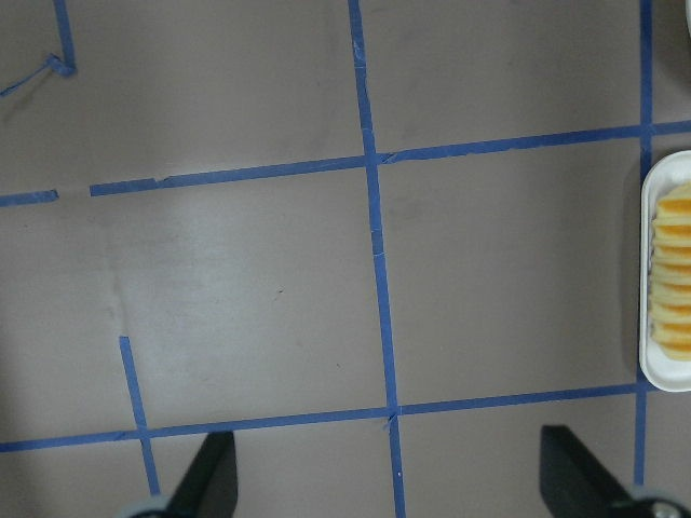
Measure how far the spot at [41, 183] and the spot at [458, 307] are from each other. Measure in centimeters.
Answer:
approx. 39.2 centimeters
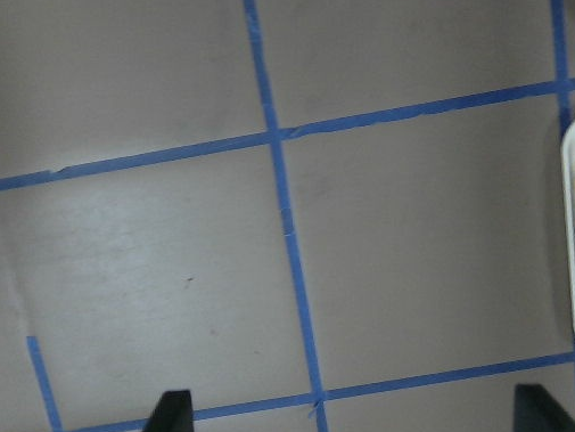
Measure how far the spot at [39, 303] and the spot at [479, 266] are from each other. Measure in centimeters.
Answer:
approx. 39.1 centimeters
